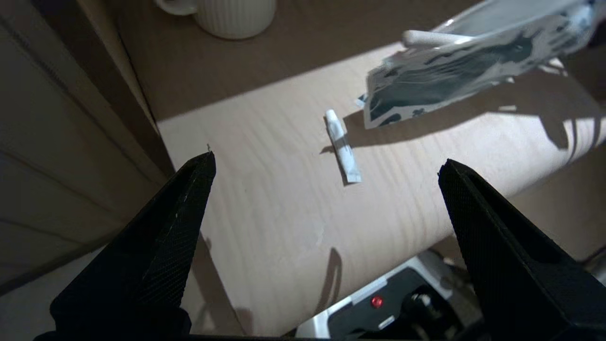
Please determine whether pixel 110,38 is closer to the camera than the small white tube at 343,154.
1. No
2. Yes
2

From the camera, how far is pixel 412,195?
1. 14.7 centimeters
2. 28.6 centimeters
2

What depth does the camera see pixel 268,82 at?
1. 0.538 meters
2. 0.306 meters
2

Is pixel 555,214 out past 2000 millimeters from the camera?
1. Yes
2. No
2

